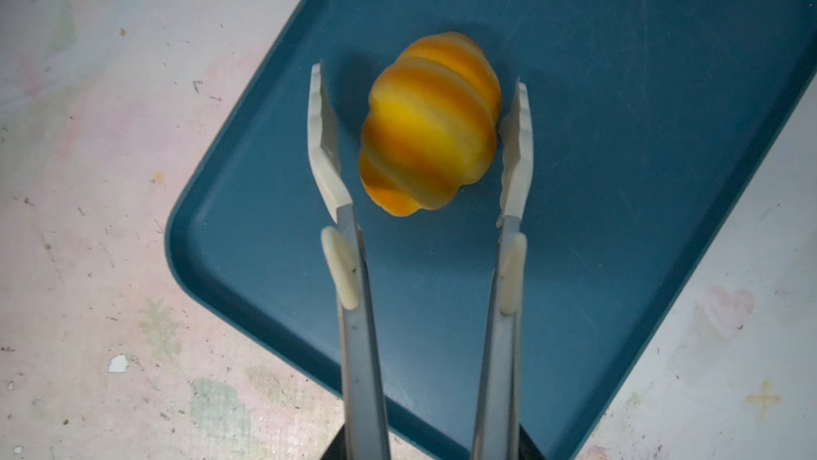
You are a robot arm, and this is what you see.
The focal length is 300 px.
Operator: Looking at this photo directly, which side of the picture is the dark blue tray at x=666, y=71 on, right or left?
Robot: right
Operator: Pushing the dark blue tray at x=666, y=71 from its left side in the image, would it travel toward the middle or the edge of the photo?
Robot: the edge
